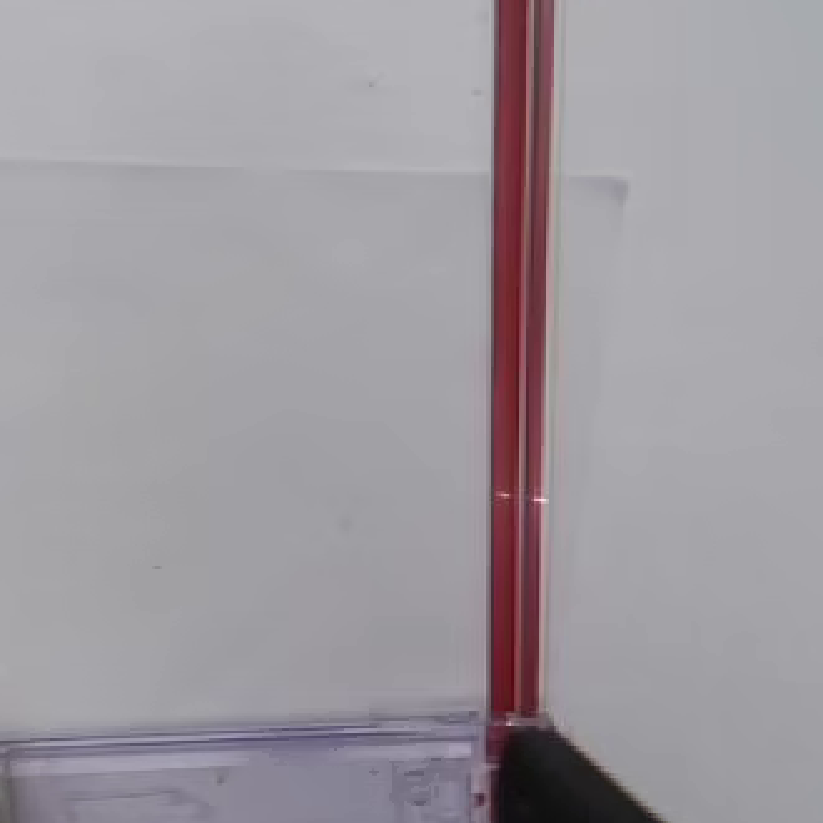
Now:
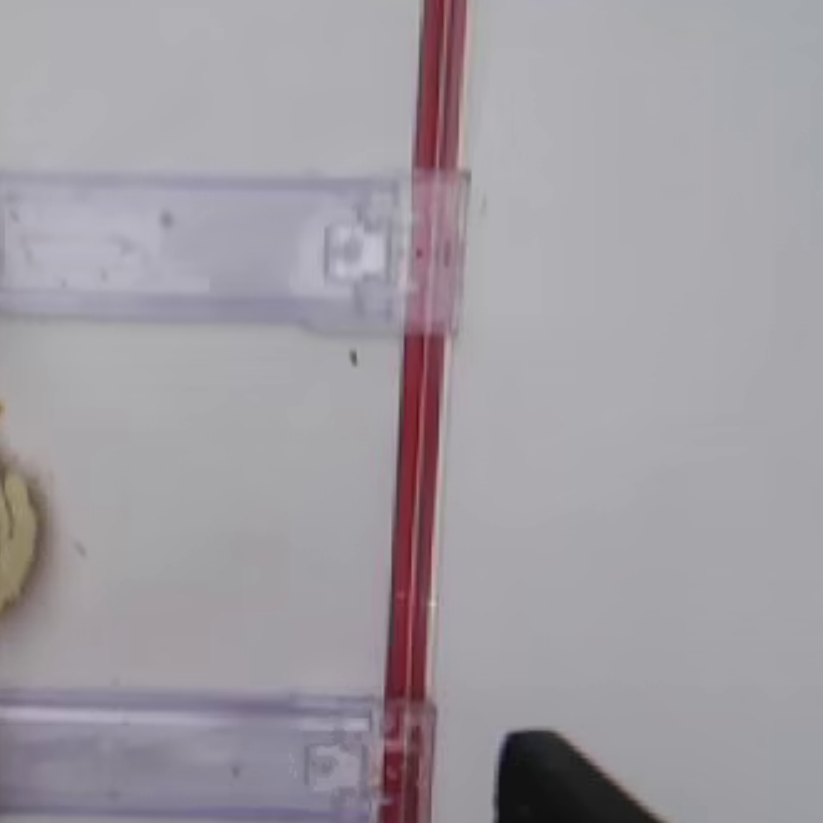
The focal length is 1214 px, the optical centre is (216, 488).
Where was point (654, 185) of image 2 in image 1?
[771, 716]
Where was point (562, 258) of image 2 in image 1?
[668, 789]
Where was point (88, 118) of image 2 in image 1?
[128, 678]
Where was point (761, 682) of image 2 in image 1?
out of view
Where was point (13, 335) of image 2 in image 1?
out of view
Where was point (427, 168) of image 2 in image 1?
[513, 709]
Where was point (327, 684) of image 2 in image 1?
out of view
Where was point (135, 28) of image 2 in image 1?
[175, 588]
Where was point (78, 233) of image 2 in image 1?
[125, 789]
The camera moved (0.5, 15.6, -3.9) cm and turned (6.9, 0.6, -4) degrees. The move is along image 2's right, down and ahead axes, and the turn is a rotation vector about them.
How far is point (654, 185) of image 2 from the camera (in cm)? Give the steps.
Match in image 1: (771, 716)
Lens distortion: small
Without the rotation = (771, 716) rotated by (-6.9, -0.6, 4) degrees = (751, 909)
Disparity in y = 909 - 185 = 724 px
Pixels from centre = 909 - 488 = 421 px
Depth = (focal length * move down - pixels from centre * move ahead) / disparity = (1214 * 15.6 - 421 * (-3.9)) / 724 = (18938.4 - (-1641.9)) / 724 = 20580.3 / 724 = 28.4 cm
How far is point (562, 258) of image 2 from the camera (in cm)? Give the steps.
Match in image 1: (668, 789)
Lens distortion: small
Without the rotation = (668, 789) rotated by (-6.9, -0.6, 4) degrees = (643, 980)
Disparity in y = 980 - 258 = 722 px
Pixels from centre = 980 - 488 = 492 px
Depth = (focal length * move down - pixels from centre * move ahead) / disparity = (1214 * 15.6 - 492 * (-3.9)) / 722 = (18938.4 - (-1918.8)) / 722 = 20857.2 / 722 = 28.9 cm
